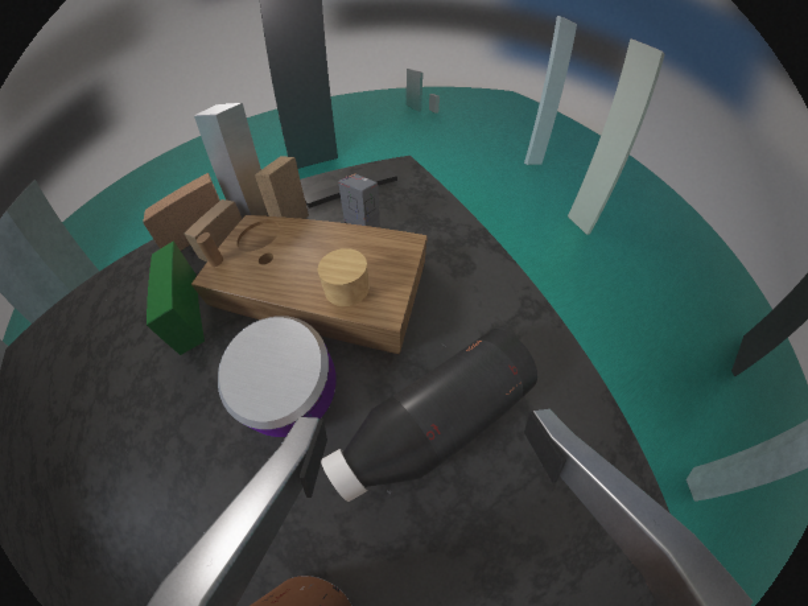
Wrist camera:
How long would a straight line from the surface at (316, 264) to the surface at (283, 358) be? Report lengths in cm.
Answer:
approx. 9 cm
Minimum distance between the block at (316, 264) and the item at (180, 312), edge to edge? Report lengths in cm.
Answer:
approx. 1 cm
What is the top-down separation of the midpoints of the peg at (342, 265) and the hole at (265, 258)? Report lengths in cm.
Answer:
approx. 9 cm
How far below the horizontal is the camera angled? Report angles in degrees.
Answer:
approx. 54 degrees
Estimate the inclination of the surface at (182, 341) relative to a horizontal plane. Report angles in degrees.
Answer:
approx. 90 degrees
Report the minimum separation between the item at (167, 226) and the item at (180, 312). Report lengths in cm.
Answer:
approx. 7 cm
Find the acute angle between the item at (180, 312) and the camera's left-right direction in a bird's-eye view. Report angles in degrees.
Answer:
approx. 57 degrees
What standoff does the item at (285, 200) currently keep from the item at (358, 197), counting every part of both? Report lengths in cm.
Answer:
approx. 5 cm
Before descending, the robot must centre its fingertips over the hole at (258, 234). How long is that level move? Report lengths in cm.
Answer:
approx. 24 cm
